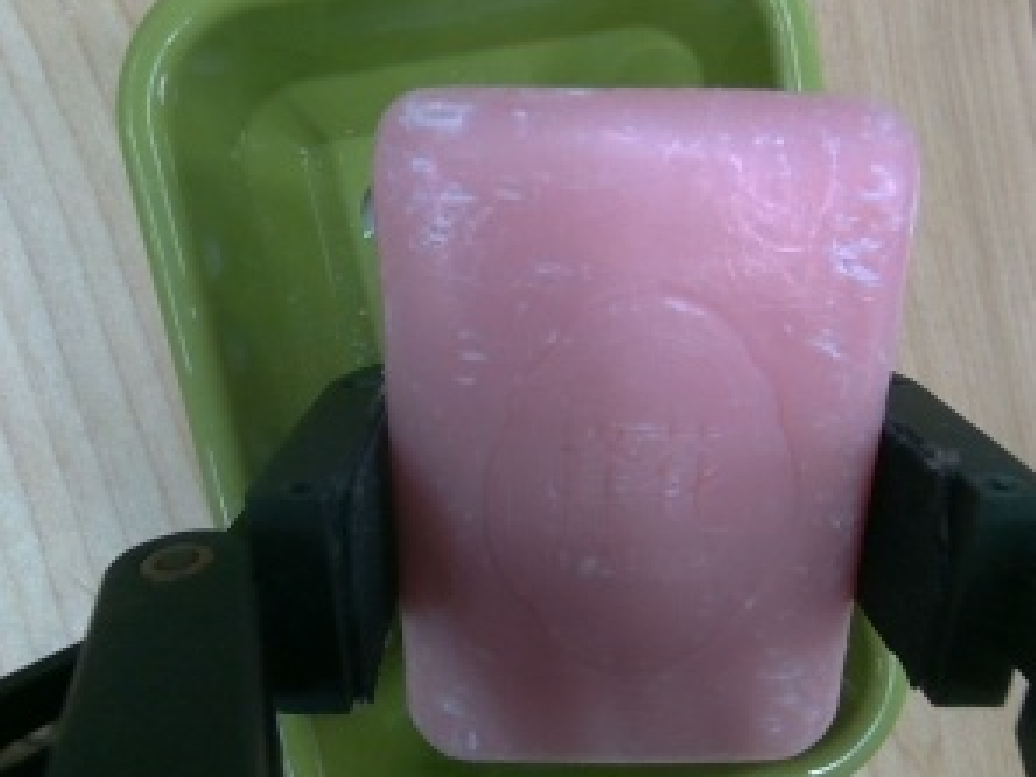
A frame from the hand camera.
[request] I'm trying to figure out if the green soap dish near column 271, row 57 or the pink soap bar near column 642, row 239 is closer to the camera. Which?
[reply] The pink soap bar
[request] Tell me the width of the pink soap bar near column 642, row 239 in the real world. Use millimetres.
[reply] 44 millimetres
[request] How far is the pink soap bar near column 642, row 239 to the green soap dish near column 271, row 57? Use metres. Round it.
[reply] 0.07 metres
